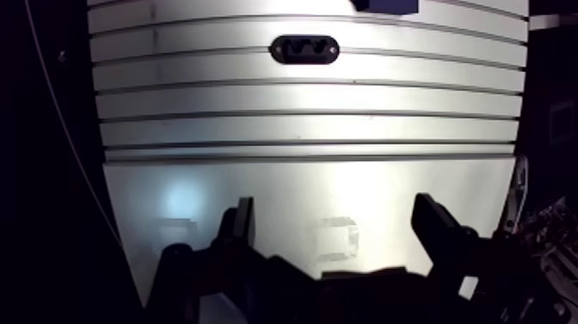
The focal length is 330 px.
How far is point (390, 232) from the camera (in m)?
0.596
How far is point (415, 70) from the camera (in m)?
0.493
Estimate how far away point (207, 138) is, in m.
0.532
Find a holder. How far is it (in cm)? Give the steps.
Position in the image: (304, 48)
Opposite edges: (268, 49), (339, 49)
Span in pixels = 339 - 268 = 71 px
Real span ≈ 10.7 cm
Distance from the camera = focal length · real span / span in pixels = 330 · 10.7 / 71 = 49.7 cm
